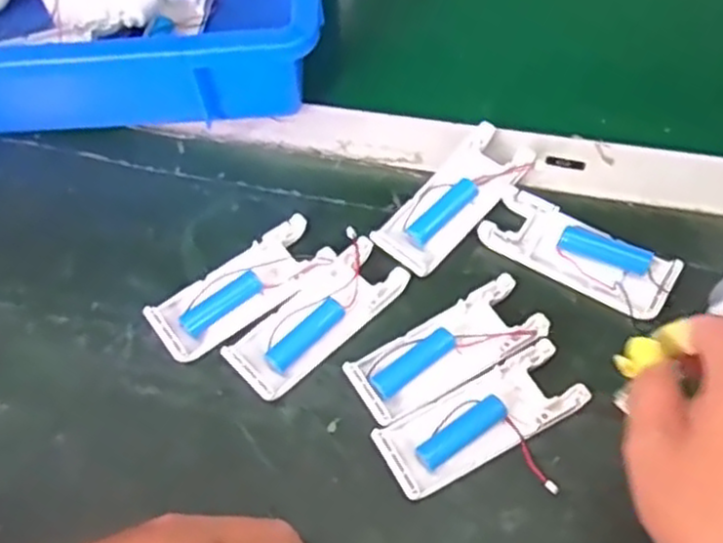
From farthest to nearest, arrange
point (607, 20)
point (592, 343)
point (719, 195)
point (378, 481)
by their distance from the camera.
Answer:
1. point (607, 20)
2. point (719, 195)
3. point (592, 343)
4. point (378, 481)

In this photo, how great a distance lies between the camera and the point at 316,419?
36.9 cm

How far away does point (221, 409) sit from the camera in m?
0.374

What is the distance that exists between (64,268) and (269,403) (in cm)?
15.3

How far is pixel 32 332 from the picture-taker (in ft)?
1.303

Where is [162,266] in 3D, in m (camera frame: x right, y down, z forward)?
(-0.117, -0.002, 0.417)

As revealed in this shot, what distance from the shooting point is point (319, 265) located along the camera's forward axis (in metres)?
0.407

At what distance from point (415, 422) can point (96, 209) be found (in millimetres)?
235

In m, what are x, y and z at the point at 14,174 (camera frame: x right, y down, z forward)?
(-0.215, -0.058, 0.442)

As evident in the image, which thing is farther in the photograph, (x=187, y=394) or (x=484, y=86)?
(x=484, y=86)

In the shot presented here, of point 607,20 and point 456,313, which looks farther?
point 607,20

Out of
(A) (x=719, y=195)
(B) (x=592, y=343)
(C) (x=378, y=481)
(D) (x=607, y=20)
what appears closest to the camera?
(C) (x=378, y=481)

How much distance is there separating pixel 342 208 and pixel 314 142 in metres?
0.054

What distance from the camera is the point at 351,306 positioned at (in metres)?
0.397

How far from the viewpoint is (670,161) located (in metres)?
0.444

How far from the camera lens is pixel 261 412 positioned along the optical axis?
371 millimetres

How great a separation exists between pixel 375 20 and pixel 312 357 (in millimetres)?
475

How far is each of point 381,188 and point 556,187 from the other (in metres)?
0.105

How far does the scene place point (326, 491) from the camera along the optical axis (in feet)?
1.150

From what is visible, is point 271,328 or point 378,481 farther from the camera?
point 271,328

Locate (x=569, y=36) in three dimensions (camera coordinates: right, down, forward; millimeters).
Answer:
(226, -254, 823)

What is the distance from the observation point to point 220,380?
0.382 m

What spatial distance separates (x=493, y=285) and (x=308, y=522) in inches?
6.29
